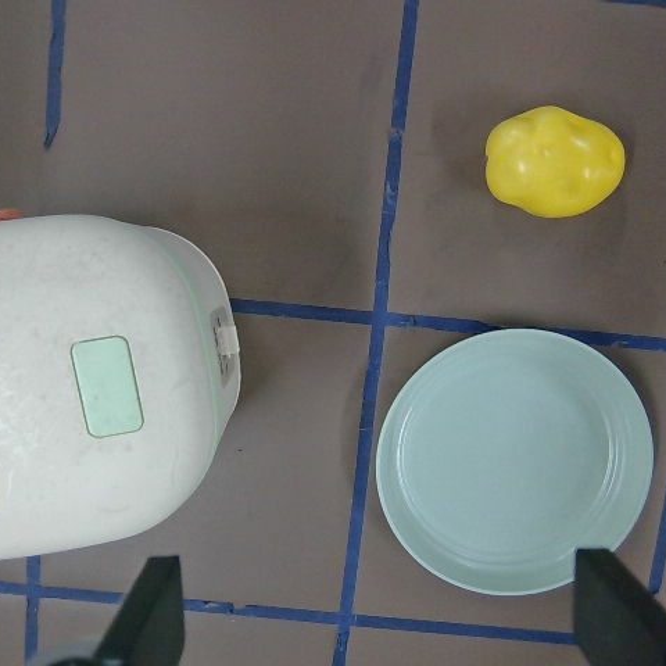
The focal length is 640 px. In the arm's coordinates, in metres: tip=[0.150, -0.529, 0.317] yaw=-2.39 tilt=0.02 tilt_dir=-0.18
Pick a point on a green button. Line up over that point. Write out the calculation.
Green button: at (103, 361)
Going straight down, the gripper lands at: (348, 377)
Gap right in the picture ≈ -0.114 m
Gap up in the picture ≈ 0.038 m
Picture right, in the arm's axes = (cos(yaw), sin(yaw)) = (cos(-2.39), sin(-2.39)) = (-0.731, -0.683)
Picture up, in the arm's axes = (-sin(yaw), cos(yaw)) = (0.683, -0.731)
Move = gap right * picture right + gap up * picture up = -0.114 * (-0.731, -0.683) + 0.038 * (0.683, -0.731) = (0.109, 0.050) m
New position = tip + move = (0.150, -0.529) + (0.109, 0.050) = (0.259, -0.479) m
Length of the move = sqrt(0.109^2 + 0.050^2) = 0.120 m
Lined up before moving (within 0.02 m)? 0.120 >= 0.02, so no
